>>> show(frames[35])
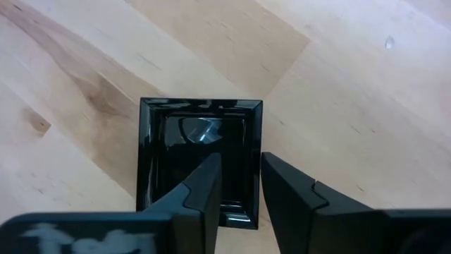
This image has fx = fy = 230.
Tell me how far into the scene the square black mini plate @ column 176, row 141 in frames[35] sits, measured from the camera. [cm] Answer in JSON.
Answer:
{"estimate_cm": 12.5}
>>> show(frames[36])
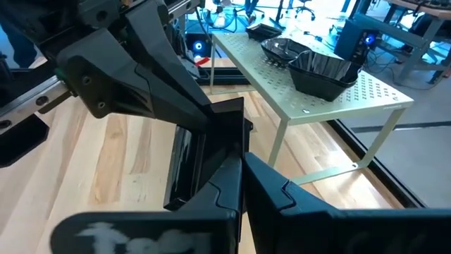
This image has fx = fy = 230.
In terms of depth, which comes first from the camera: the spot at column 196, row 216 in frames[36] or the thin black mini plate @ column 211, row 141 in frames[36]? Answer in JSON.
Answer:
{"estimate": "spot at column 196, row 216 in frames[36]"}
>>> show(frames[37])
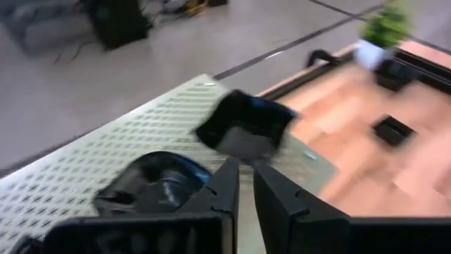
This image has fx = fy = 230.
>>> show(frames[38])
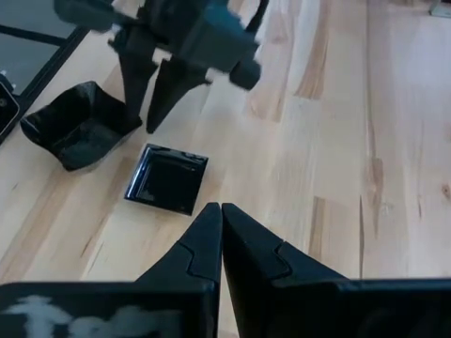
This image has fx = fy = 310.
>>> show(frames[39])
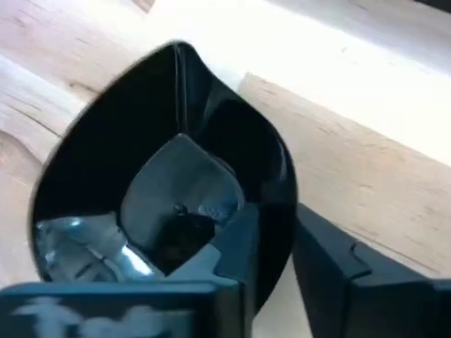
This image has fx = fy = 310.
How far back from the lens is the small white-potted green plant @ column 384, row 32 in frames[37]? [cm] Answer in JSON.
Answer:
{"estimate_cm": 52.0}
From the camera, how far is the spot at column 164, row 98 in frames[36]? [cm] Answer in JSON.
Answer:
{"estimate_cm": 12.5}
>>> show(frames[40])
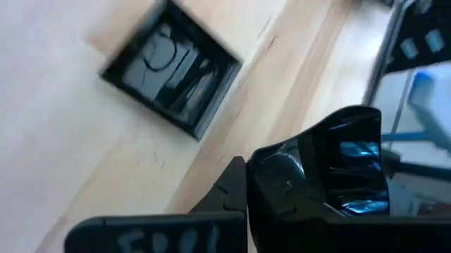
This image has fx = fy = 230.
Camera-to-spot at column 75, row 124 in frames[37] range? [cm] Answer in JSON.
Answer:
{"estimate_cm": 169.2}
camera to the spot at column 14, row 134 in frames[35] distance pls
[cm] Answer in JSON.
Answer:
{"estimate_cm": 14.5}
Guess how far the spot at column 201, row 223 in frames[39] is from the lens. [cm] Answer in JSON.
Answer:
{"estimate_cm": 10.7}
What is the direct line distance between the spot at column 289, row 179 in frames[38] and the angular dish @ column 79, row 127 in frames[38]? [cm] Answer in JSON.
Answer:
{"estimate_cm": 22.3}
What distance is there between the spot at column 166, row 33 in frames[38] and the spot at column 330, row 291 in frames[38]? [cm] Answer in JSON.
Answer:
{"estimate_cm": 23.7}
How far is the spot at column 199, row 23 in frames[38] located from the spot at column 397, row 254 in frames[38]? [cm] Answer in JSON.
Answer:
{"estimate_cm": 25.2}
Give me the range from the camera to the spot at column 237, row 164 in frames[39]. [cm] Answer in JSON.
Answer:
{"estimate_cm": 10.6}
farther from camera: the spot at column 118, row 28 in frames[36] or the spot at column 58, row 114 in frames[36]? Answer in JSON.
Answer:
{"estimate": "spot at column 58, row 114 in frames[36]"}
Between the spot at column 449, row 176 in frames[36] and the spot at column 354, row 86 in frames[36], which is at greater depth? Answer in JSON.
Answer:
{"estimate": "spot at column 449, row 176 in frames[36]"}
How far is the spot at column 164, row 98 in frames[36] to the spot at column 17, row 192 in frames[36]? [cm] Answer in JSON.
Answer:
{"estimate_cm": 35.2}
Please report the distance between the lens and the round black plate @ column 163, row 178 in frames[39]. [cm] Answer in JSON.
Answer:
{"estimate_cm": 11.2}
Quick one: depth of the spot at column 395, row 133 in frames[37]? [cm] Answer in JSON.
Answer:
{"estimate_cm": 44.5}
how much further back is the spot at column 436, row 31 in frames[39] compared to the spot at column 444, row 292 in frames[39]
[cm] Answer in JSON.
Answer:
{"estimate_cm": 7.3}
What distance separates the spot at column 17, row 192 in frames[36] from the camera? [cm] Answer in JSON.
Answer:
{"estimate_cm": 32.7}
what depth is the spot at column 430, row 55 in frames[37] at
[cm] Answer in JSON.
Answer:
{"estimate_cm": 61.9}
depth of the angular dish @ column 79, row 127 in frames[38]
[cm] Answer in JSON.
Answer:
{"estimate_cm": 30.9}
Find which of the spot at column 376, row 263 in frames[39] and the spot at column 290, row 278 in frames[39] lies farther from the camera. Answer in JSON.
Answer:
{"estimate": "spot at column 290, row 278 in frames[39]"}
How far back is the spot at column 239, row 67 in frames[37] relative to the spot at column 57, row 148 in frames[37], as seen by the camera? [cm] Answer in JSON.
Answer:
{"estimate_cm": 60.8}
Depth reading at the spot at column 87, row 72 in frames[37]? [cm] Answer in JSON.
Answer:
{"estimate_cm": 214.5}
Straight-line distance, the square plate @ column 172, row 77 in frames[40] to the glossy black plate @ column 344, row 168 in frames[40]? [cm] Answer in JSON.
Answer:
{"estimate_cm": 10.8}
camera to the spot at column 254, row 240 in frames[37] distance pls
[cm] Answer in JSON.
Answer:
{"estimate_cm": 19.1}
